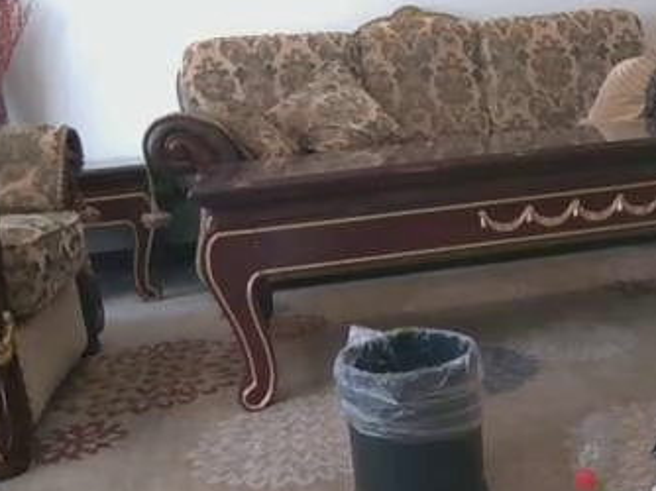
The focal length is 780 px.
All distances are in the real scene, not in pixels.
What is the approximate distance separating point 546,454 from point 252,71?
94.56 inches

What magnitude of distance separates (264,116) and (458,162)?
1686 mm

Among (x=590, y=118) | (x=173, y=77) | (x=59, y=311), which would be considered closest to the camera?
(x=59, y=311)

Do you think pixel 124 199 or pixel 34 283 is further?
pixel 124 199

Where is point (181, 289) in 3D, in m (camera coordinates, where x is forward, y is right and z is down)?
(3.139, -0.577, 0.183)

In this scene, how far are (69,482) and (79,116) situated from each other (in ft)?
8.01

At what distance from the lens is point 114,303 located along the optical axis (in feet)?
9.87

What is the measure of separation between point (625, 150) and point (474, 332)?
2.191 feet

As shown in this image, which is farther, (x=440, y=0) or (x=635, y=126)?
(x=440, y=0)

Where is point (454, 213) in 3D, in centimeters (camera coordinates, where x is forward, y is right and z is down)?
(172.5, 28.3, -6.9)

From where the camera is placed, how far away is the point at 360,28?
3.54 metres

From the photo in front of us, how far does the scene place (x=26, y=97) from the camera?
362.6 cm

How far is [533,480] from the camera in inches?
49.85

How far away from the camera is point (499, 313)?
2289 mm

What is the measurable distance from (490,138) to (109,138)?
2.10 meters

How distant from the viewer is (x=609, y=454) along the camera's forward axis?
1298mm

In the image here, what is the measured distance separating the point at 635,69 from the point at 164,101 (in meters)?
2.05

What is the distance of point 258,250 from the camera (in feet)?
5.57

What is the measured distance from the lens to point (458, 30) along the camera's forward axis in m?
3.49

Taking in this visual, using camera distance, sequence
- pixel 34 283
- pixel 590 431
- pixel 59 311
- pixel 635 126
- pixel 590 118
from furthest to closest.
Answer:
1. pixel 590 118
2. pixel 635 126
3. pixel 59 311
4. pixel 34 283
5. pixel 590 431

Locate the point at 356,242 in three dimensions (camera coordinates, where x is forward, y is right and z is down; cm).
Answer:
(171.7, 6.5, -0.3)

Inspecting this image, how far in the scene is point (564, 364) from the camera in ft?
5.90
